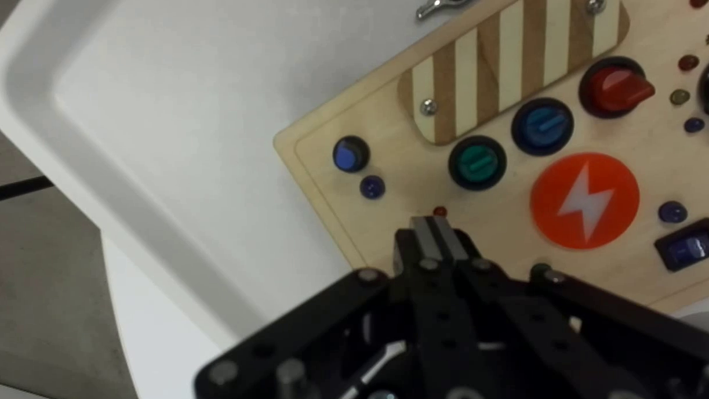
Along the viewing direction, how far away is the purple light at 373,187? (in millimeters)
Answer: 179 millimeters
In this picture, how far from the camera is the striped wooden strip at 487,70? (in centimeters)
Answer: 15.9 centimeters
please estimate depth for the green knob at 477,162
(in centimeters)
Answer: 15.6 centimeters
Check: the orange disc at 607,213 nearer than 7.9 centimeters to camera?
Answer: No
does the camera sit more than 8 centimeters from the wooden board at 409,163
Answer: Yes
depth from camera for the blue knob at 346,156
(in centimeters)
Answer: 16.5 centimeters
